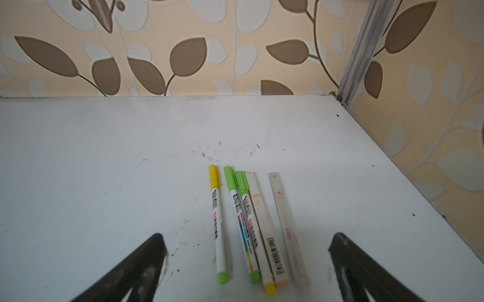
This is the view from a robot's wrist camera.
What left-right shift would put the TCP in line with the bright yellow plastic cap at 269,287, in mm? Use a full sentence.
Compared with the fingertips, the bright yellow plastic cap at 269,287 sits off to the side by 22mm to the right.
The yellow pen cap at 212,169, relative to the gripper: left side or right side? Use a full sentence.
Horizontally, the yellow pen cap at 212,169 is offset from the gripper to the left.
how far do I still have to push forward to be even with the yellow pen cap at 212,169
(in mm) Use a full sentence.
In the pointing direction, the distance still to close between the jaws and the yellow pen cap at 212,169 is 152mm.
For alignment with the bright yellow plastic cap at 269,287, how much vertical motion in the tool frame does the gripper need, in mm? Use a full sentence.
Aligning the fingers with the bright yellow plastic cap at 269,287, as seen in the wrist camera, takes a vertical move of 95mm down.
